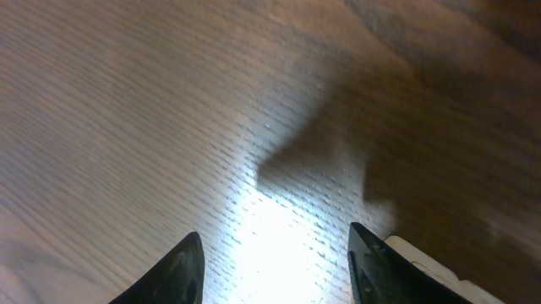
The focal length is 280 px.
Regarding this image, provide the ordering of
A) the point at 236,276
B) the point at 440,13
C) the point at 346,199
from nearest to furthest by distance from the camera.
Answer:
1. the point at 440,13
2. the point at 346,199
3. the point at 236,276

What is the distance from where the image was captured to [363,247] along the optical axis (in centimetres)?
7.8

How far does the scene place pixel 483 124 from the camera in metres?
0.091

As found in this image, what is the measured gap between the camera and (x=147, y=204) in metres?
0.145

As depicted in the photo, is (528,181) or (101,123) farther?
(101,123)

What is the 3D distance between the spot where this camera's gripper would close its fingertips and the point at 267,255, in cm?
3.8

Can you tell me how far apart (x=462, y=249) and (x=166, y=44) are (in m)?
0.146

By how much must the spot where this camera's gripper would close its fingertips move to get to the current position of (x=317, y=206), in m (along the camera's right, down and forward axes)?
(0.021, -0.011, 0.021)

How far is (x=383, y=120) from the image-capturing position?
0.100m

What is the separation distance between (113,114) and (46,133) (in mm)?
54

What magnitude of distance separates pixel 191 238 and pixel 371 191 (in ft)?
0.227

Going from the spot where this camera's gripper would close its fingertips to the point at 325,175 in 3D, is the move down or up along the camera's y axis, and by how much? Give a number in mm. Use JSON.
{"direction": "up", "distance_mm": 25}

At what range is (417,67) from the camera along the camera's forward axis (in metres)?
0.093

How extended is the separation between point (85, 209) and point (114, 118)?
6.3 cm

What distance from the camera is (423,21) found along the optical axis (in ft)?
0.294

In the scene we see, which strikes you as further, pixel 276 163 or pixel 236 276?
pixel 236 276

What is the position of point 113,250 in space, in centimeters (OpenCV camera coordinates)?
(-9.2, 5.9, 16.2)

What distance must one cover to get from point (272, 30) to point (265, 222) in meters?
0.082

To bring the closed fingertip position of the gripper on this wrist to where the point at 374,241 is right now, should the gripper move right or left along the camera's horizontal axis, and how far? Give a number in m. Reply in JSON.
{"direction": "right", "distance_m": 0.030}

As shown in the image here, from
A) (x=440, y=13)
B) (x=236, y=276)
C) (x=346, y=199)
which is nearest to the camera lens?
(x=440, y=13)

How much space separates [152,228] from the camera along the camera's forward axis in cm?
14.8

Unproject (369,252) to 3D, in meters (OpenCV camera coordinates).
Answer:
(0.028, 0.028, 0.074)

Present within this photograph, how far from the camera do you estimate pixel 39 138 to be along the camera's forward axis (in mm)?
160

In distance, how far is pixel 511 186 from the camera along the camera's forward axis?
0.303 ft

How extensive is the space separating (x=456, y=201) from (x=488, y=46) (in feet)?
0.174

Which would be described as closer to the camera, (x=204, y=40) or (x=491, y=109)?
(x=491, y=109)

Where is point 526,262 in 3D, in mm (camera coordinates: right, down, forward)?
(91, 40, 96)
